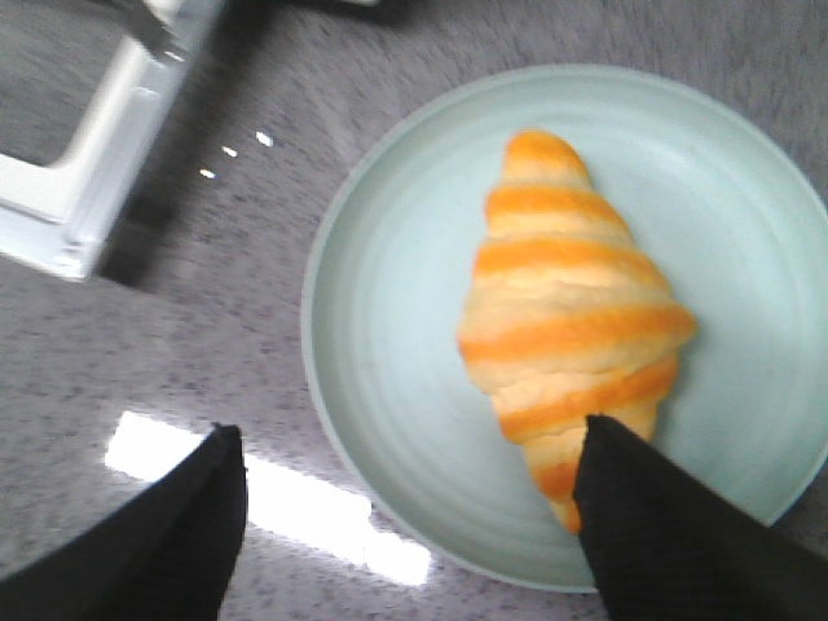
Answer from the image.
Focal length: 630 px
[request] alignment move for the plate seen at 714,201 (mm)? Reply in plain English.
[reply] The horizontal and vertical correction to target the plate seen at 714,201 is 122 mm to the right and 16 mm up.
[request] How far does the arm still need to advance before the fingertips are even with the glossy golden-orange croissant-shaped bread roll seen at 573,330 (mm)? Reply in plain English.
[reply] The approach-axis offset between the TCP and the glossy golden-orange croissant-shaped bread roll seen at 573,330 is 99 mm.
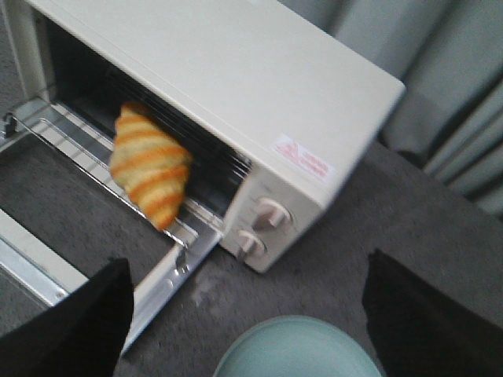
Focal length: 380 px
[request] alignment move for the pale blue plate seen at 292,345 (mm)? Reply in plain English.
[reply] The horizontal and vertical correction to target the pale blue plate seen at 292,345 is 45 mm to the right and 252 mm down.
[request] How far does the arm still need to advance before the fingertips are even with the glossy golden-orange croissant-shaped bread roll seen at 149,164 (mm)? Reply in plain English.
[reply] The approach-axis offset between the TCP and the glossy golden-orange croissant-shaped bread roll seen at 149,164 is 254 mm.
